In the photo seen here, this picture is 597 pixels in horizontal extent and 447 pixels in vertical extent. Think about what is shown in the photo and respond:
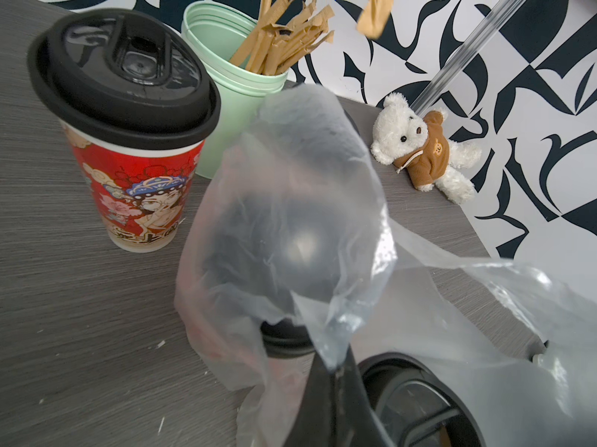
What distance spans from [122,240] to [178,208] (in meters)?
0.067

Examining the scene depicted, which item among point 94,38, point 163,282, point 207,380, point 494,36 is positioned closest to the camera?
point 94,38

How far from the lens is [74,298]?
23.8 centimetres

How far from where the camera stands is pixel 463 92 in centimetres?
67.5

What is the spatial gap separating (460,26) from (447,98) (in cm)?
17.6

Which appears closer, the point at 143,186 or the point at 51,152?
the point at 143,186

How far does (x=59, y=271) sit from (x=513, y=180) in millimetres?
847

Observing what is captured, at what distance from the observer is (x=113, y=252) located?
26.5cm

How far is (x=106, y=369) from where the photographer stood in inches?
8.84

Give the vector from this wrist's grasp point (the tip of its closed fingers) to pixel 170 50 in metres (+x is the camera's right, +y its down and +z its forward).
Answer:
(-0.089, -0.146, 0.064)

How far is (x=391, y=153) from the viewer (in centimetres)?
53.8

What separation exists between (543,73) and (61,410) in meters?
0.928

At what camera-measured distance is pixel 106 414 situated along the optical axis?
0.213 metres

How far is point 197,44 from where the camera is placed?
0.221m

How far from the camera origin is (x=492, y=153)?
0.622m

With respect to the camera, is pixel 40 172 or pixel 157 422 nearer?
pixel 157 422

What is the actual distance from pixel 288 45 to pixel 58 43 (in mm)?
158

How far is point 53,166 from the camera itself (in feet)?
0.916

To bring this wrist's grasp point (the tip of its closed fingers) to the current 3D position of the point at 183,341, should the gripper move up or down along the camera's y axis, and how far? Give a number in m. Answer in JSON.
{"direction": "down", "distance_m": 0.056}

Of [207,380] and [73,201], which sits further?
[73,201]

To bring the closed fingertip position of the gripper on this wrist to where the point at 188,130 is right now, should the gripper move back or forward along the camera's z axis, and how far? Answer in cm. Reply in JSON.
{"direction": "forward", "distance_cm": 6.0}

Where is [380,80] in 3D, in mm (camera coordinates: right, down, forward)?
(232, -377, 668)

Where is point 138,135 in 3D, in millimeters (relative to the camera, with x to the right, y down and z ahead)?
(-82, -44, 141)

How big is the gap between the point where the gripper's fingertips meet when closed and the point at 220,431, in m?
0.198

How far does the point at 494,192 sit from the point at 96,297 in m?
0.821

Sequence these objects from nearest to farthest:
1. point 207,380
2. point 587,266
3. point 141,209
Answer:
1. point 141,209
2. point 207,380
3. point 587,266

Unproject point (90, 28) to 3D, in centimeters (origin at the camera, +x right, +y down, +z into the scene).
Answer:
(-11.0, -9.8, 14.5)
